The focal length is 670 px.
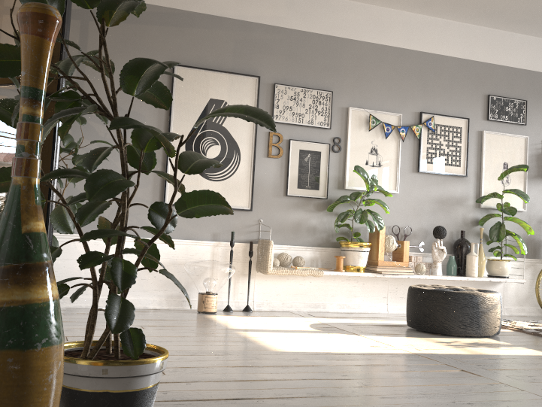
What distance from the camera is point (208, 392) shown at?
2811mm

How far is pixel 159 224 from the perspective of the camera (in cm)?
210

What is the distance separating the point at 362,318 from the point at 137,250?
4130 millimetres

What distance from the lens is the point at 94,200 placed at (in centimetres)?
179

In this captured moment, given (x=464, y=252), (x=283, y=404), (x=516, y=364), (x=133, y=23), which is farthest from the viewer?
(x=464, y=252)

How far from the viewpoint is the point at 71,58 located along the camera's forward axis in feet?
6.54

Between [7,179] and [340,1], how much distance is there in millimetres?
4884

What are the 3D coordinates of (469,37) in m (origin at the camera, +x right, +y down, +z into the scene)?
(2.07, -1.73, 6.91)

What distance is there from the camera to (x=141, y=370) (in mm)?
1898

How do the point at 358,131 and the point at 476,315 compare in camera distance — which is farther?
the point at 358,131

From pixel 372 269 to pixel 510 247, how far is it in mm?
1589

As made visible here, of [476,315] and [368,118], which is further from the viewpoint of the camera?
[368,118]

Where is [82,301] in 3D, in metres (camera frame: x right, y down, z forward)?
(-1.55, 0.80, 5.47)

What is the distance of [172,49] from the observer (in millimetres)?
5805

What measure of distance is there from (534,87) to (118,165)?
4.53 meters

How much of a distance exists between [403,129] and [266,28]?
1.66 metres

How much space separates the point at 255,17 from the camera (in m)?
6.09

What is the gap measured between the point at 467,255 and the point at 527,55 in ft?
7.74

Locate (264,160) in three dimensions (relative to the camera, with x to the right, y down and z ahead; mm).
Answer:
(-55, -393, 6081)

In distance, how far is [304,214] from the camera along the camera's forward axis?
6.20m

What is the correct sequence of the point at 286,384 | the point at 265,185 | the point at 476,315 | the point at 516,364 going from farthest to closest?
the point at 265,185, the point at 476,315, the point at 516,364, the point at 286,384

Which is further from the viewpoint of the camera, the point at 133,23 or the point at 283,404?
the point at 133,23

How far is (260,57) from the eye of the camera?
609 cm
